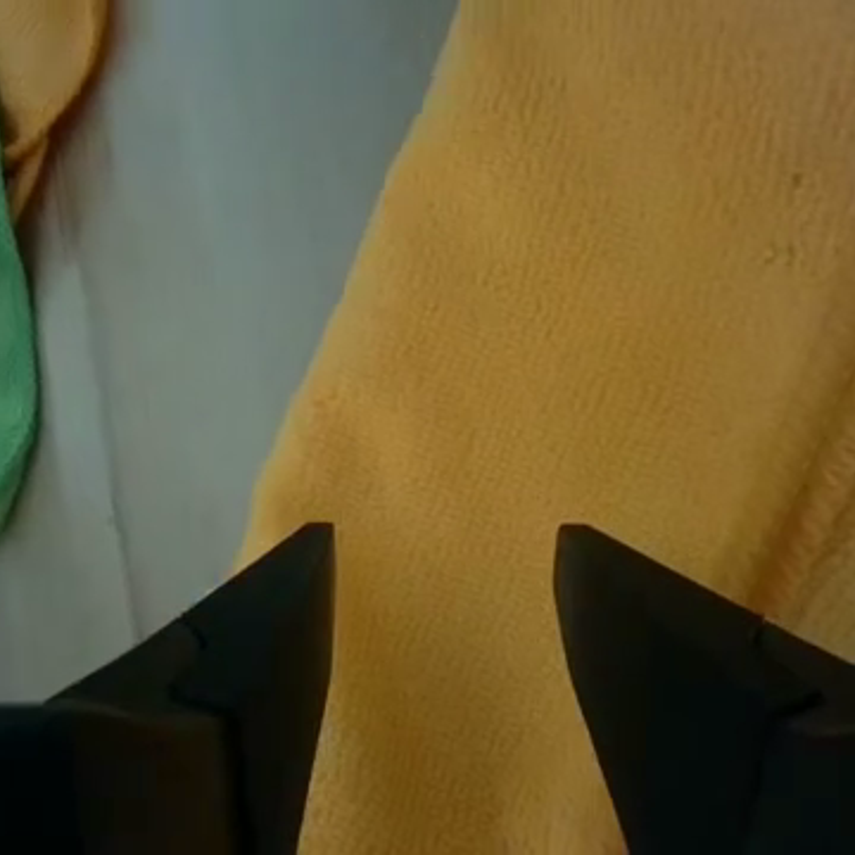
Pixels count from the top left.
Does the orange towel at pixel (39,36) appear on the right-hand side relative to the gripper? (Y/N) N
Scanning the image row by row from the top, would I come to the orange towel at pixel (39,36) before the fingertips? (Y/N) Y.
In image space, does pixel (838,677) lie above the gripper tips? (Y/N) N.
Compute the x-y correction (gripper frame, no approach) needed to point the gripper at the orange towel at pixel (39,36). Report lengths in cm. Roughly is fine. Move the gripper 11 cm left and 9 cm up.
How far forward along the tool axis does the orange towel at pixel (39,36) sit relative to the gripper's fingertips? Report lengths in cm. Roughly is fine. 14 cm in the pointing direction.
